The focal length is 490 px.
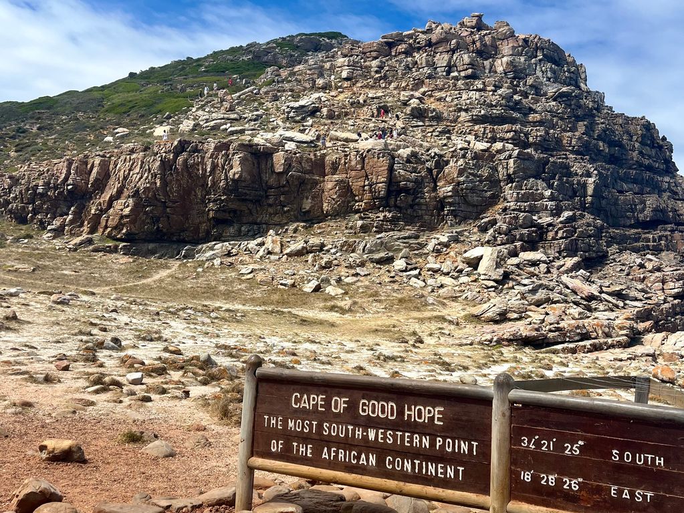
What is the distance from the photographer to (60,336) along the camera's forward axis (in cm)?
1497

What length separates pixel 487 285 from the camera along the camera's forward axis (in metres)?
36.1

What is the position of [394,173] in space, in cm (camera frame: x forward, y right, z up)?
(4666, 494, 789)

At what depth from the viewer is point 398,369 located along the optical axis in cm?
1677

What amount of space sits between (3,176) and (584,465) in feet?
207

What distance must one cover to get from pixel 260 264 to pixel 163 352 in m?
26.4

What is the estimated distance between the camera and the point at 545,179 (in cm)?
5253

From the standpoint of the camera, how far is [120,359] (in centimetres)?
1291

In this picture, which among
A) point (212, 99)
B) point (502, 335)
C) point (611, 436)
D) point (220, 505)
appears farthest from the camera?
point (212, 99)

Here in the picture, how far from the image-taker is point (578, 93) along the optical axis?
69.3 meters

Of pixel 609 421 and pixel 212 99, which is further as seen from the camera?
pixel 212 99

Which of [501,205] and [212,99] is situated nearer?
[501,205]

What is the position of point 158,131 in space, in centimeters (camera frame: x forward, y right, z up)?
(5825, -2176, 1476)

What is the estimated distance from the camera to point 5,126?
73.1 meters

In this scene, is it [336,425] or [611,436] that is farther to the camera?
[336,425]

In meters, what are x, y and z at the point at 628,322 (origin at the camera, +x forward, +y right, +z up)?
(28.12, 16.35, -3.76)

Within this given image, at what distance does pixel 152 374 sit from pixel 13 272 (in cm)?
2787

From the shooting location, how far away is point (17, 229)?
162ft

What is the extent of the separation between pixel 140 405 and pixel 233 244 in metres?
37.5

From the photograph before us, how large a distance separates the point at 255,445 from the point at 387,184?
140 ft

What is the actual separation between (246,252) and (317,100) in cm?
2417

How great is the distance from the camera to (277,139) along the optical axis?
1956 inches

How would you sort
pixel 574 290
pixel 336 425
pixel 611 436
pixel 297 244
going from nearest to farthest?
pixel 611 436 < pixel 336 425 < pixel 574 290 < pixel 297 244
